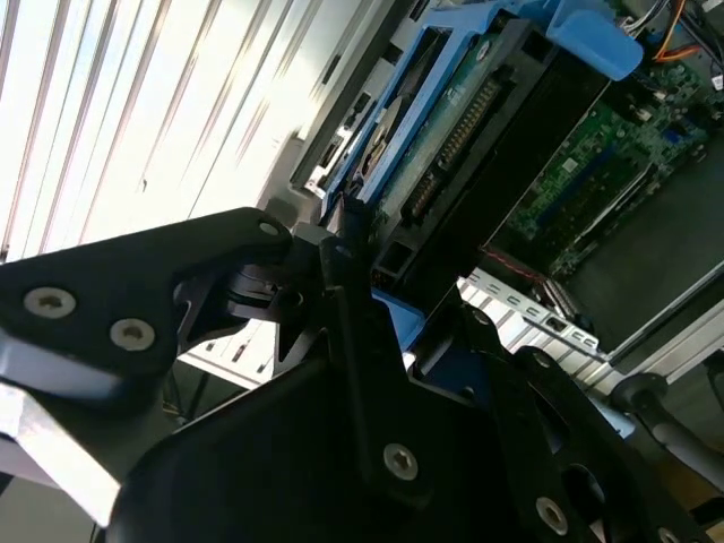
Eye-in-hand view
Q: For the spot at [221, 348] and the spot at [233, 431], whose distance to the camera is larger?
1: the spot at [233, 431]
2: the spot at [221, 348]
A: 2
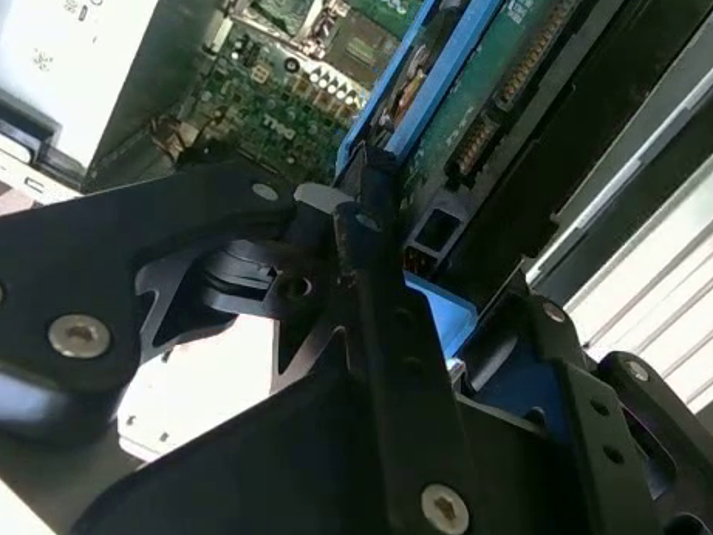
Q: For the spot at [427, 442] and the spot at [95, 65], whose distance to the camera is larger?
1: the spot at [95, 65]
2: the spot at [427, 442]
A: 1
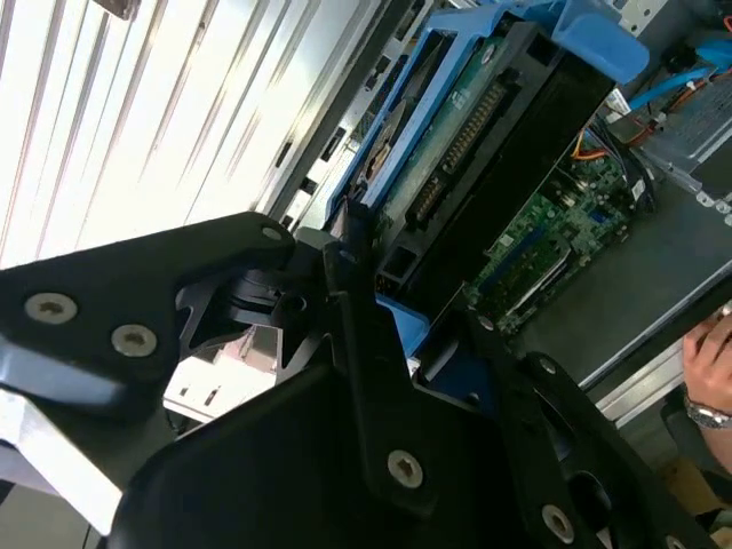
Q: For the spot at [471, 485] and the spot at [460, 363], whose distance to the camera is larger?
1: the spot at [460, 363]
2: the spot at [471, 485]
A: 1
